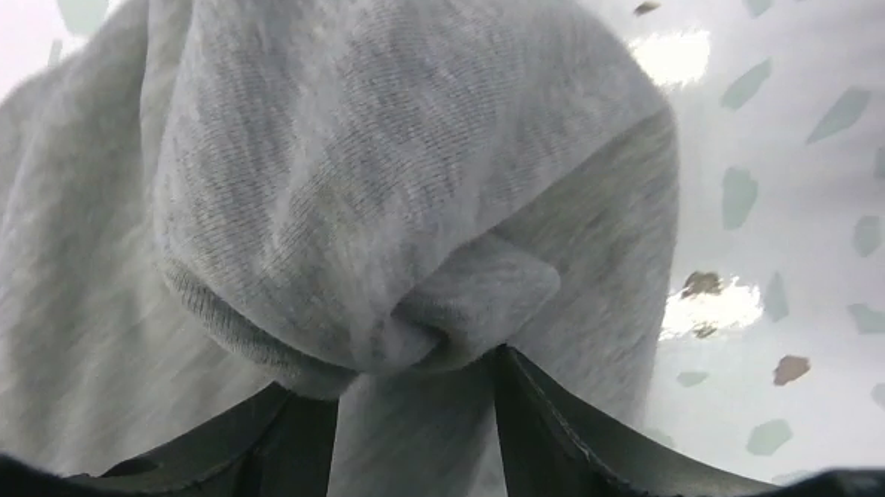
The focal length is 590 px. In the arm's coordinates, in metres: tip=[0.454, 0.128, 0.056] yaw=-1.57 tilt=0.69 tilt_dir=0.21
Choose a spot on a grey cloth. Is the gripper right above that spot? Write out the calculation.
Grey cloth: at (350, 158)
Where the gripper would land: (414, 360)
Gap right in the picture ≈ -0.010 m
Gap up in the picture ≈ 0.050 m
Picture right, in the arm's axes = (cos(yaw), sin(yaw)) = (cos(-1.57), sin(-1.57)) = (0.001, -1.000)
Picture up, in the arm's axes = (-sin(yaw), cos(yaw)) = (1.000, 0.001)
Move = gap right × picture right + gap up × picture up = -0.010 × (0.001, -1.000) + 0.050 × (1.000, 0.001) = (0.050, 0.010) m
Goal = tip + move = (0.454, 0.128) + (0.050, 0.010) = (0.504, 0.138) m
Length of the move = √(0.050² + 0.010²) = 0.051 m
Lined up (within 0.02 m)? 0.051 ≥ 0.02, so no
